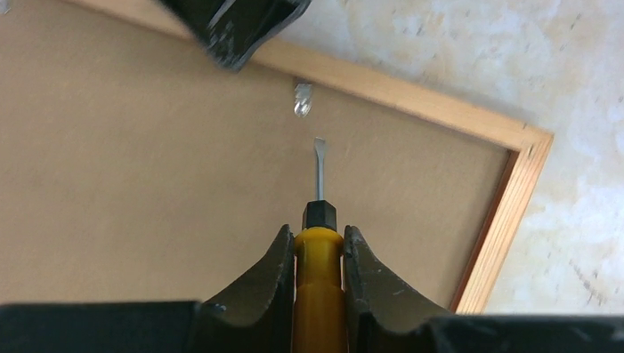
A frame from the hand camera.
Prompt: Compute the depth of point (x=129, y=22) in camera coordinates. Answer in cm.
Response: 22

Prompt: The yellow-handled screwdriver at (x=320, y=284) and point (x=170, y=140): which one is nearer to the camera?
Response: yellow-handled screwdriver at (x=320, y=284)

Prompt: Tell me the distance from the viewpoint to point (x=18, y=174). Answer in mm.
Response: 228

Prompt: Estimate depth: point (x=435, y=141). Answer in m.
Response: 0.21

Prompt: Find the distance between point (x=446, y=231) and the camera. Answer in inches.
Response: 8

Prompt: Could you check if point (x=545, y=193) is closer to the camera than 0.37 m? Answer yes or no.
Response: yes

